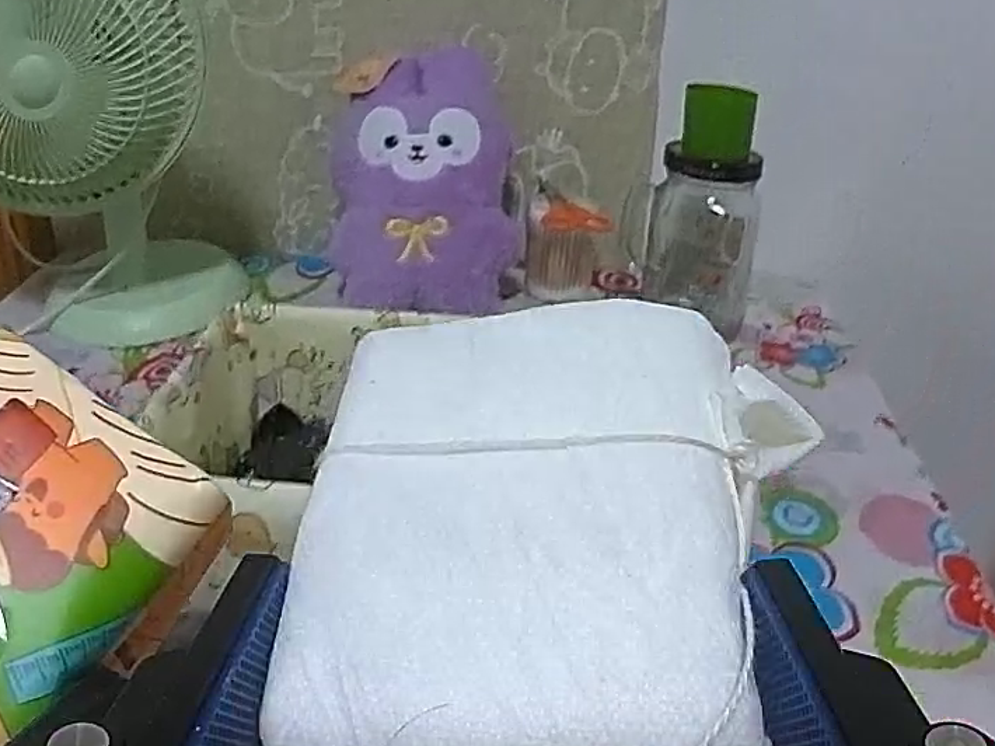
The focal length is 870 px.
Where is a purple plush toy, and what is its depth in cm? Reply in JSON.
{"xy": [418, 161], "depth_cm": 61.9}
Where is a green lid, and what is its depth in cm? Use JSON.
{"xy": [721, 117], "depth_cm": 56.9}
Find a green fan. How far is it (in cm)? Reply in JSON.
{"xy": [59, 28], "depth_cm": 45.2}
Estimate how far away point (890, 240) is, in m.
0.742
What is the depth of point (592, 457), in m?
0.125
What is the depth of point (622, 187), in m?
0.730
